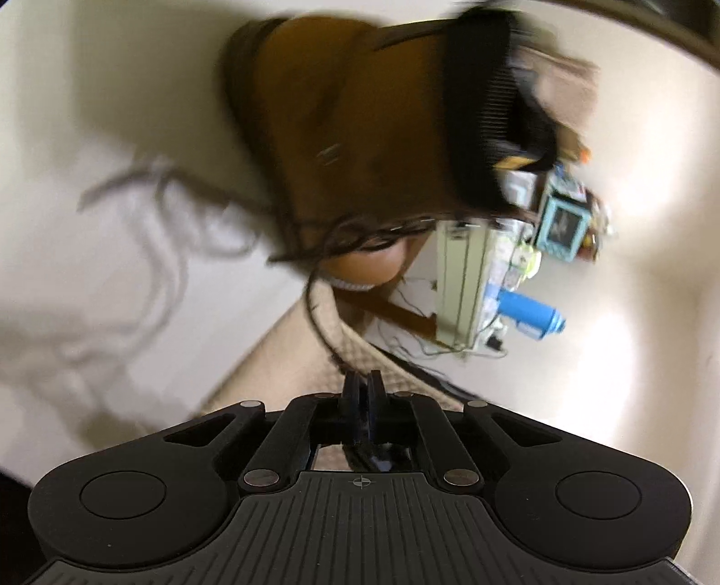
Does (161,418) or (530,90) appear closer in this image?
(530,90)

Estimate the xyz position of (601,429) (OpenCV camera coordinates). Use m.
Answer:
(1.282, 0.720, 1.357)

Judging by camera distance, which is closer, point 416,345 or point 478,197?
point 478,197

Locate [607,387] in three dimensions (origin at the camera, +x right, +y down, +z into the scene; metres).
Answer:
(1.364, 0.519, 1.455)

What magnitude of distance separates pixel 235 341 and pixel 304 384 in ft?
2.085

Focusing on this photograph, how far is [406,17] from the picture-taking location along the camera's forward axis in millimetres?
269

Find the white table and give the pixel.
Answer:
(88, 225)

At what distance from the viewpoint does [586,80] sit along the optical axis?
43.75 inches

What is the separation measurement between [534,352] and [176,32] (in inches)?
76.86

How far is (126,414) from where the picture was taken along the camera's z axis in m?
0.187

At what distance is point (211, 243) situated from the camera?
208mm

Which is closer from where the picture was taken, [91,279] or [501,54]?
[501,54]

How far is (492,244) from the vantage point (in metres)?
0.712

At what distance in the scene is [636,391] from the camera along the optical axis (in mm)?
1379

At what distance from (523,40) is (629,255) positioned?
250.4cm

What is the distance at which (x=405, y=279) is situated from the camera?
2014mm

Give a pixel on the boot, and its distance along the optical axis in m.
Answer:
(360, 134), 0.142 m

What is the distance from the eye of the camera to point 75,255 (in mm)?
127

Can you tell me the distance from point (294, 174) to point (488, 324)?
3.926 feet
